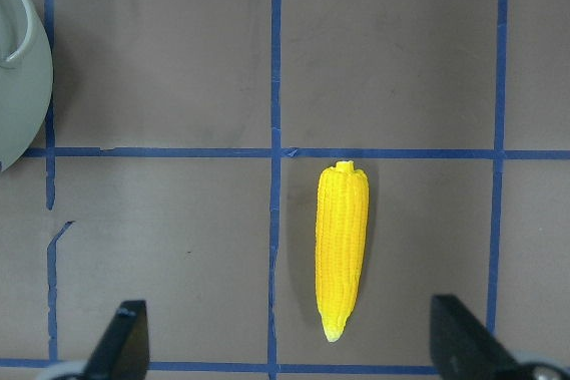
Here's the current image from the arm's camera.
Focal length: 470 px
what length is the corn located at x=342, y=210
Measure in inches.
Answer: ~7.5 in.
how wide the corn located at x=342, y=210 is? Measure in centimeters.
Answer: ~4.8 cm.
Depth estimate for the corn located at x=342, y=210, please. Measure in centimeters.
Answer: ~45.7 cm.
